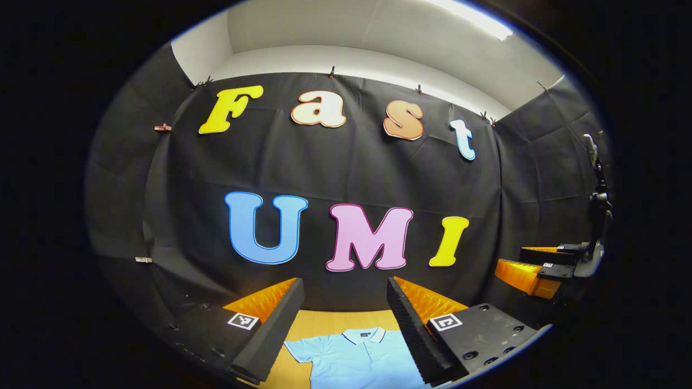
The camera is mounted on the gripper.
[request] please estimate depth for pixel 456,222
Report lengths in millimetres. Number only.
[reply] 721
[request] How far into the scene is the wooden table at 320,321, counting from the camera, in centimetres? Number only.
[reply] 59.2
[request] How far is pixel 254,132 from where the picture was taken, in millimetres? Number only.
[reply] 641
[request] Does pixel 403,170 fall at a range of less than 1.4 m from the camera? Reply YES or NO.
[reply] YES.
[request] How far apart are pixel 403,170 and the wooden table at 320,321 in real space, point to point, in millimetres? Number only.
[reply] 847
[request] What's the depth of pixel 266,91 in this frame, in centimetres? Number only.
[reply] 68.3
